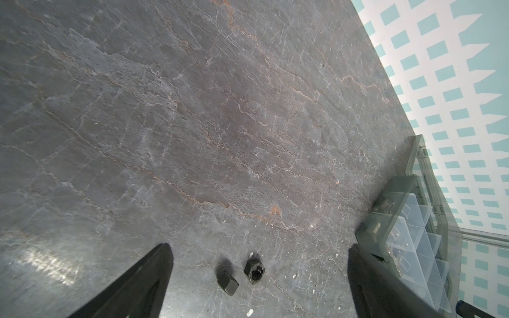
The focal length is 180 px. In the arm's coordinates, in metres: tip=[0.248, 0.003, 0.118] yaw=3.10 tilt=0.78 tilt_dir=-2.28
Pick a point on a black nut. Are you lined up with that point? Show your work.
Black nut: pixel (255, 269)
Spot straight below the gripper: (200, 216)
Offset right in the image ≈ 0.065 m
Offset up in the image ≈ -0.062 m
Image right, in the arm's axes = (cos(yaw), sin(yaw)) = (cos(3.10), sin(3.10)) = (-0.999, 0.042)
Image up, in the arm's axes = (-sin(yaw), cos(yaw)) = (-0.042, -0.999)
Move = offset right × image right + offset up × image up = 0.065 × (-0.999, 0.042) + (-0.062) × (-0.042, -0.999) = (-0.062, 0.065) m
Target = tip + move = (0.248, 0.003) + (-0.062, 0.065) = (0.186, 0.068) m
Distance to move = √((-0.062)² + 0.065²) = 0.090 m
Lined up (within 0.02 m)? 0.090 ≥ 0.02, so no
